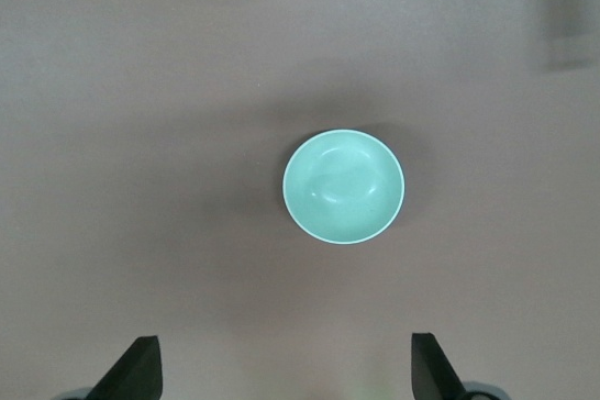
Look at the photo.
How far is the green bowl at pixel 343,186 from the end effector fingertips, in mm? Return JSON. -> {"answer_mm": 358}
